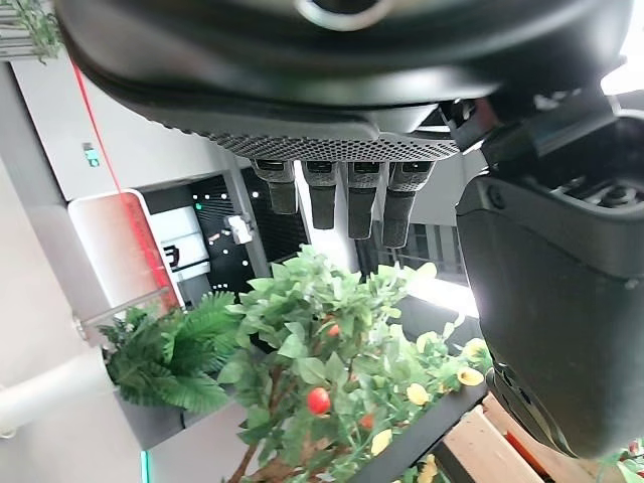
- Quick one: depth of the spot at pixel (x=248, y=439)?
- 99.4 cm
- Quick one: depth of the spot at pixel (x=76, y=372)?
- 122.6 cm
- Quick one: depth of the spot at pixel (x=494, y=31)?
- 4.1 cm
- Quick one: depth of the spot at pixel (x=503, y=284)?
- 7.2 cm
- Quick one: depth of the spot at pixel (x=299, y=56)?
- 4.4 cm
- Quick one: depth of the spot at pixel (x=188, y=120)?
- 5.8 cm
